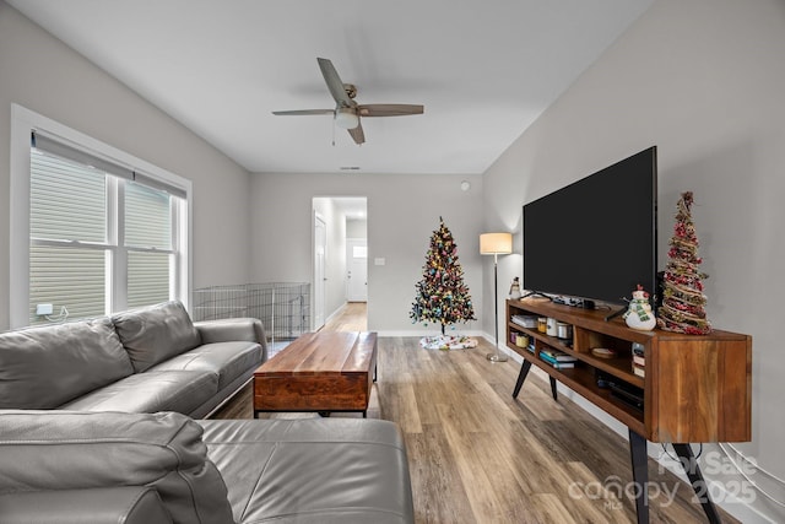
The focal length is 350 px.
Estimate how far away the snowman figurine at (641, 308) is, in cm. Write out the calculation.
Endpoints: (639, 285), (639, 330)
Actual size ≈ 20.4 cm
Size in the image = 330 - 285 = 45 px
Depth = focal length × actual size / size in the image = 350 × 20.4 / 45 = 158.7 cm
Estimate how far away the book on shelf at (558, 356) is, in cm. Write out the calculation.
Endpoints: (540, 352), (576, 359)
Actual size ≈ 25.3 cm
Size in the image = √((576 - 540)² + (359 - 352)²) = 37 px
Depth = focal length × actual size / size in the image = 350 × 25.3 / 37 = 239.3 cm
